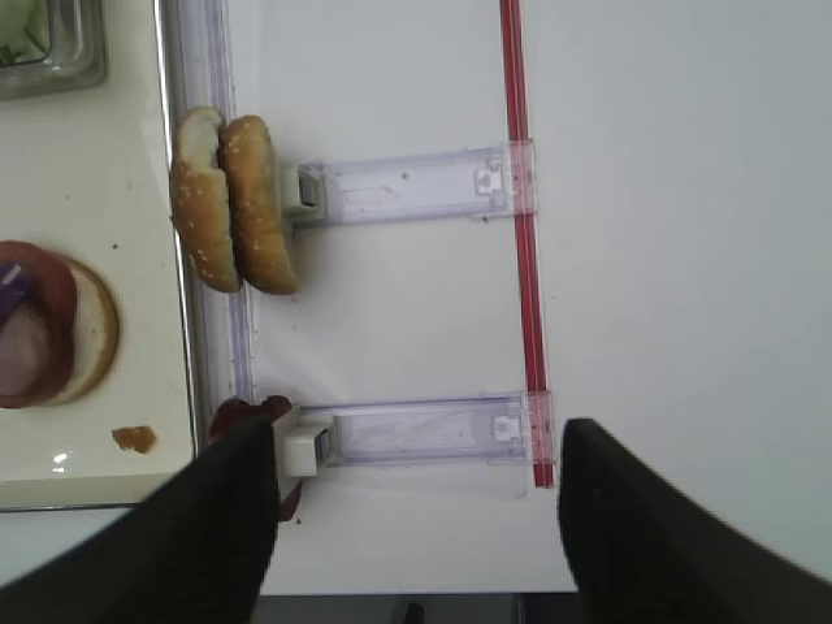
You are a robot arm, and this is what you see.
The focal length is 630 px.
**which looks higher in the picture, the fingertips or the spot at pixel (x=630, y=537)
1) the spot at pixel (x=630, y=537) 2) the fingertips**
2

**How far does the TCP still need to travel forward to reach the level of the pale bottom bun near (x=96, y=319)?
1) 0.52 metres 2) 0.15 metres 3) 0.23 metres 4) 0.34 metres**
3

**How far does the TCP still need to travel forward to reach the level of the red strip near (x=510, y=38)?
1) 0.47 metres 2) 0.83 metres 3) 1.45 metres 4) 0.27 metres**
4

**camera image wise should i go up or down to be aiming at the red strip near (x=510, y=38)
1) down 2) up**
2

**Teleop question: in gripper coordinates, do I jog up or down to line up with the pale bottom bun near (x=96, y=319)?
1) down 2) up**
1

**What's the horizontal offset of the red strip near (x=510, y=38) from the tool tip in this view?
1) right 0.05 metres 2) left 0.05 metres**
1

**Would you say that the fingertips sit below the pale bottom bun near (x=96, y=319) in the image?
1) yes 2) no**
1

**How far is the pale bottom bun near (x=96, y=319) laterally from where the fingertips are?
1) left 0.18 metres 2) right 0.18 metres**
1

